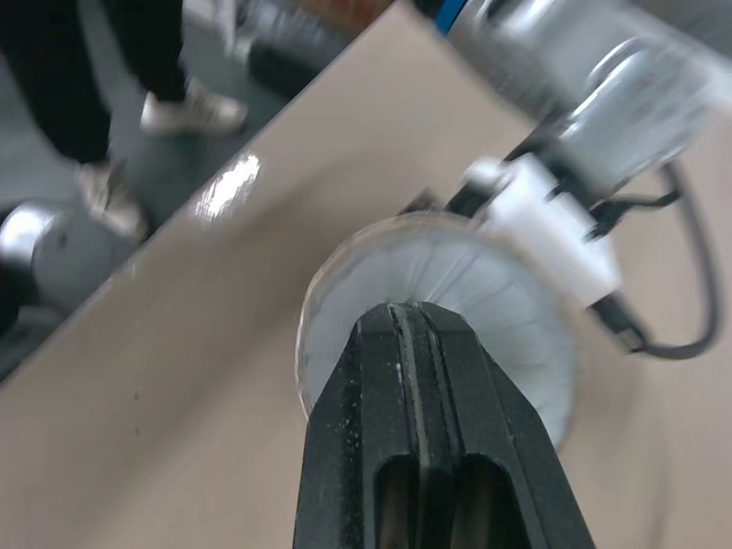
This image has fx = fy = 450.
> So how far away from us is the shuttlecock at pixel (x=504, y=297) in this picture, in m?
0.11
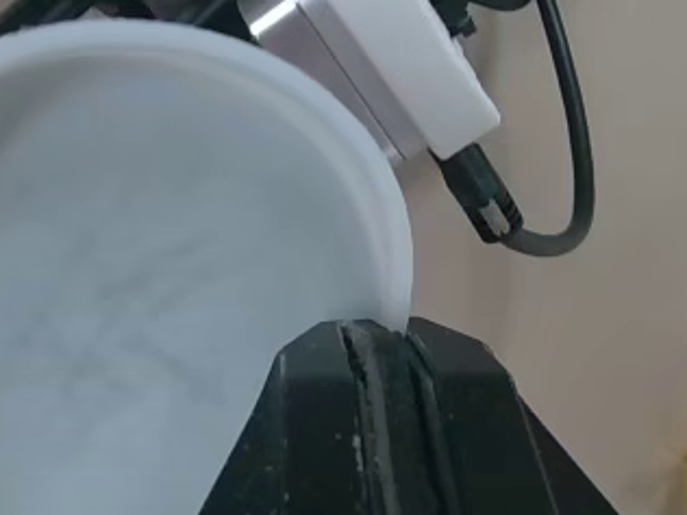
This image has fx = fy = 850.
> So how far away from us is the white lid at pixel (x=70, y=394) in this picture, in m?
0.11
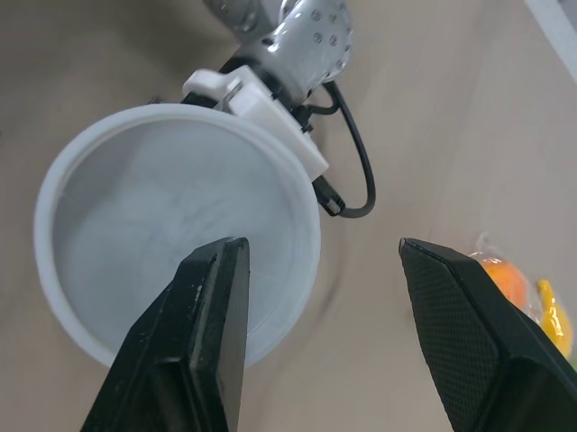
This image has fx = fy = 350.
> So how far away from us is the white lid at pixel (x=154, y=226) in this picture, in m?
0.11
